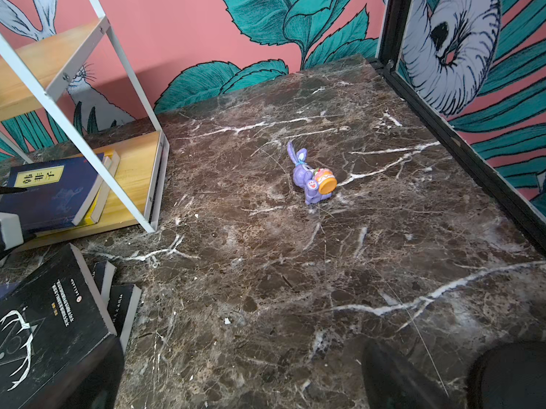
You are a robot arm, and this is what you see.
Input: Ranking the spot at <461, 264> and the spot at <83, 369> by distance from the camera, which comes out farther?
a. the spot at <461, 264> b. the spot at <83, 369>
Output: a
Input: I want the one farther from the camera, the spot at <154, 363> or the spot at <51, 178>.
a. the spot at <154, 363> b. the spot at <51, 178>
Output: b
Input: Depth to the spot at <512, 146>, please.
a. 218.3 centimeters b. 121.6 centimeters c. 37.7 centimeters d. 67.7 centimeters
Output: c
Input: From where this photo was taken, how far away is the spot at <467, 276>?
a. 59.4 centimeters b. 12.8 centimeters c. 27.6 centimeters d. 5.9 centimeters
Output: c
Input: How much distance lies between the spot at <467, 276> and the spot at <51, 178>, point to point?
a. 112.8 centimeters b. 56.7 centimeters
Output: b
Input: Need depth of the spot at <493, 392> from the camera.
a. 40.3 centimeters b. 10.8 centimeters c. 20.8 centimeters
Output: c
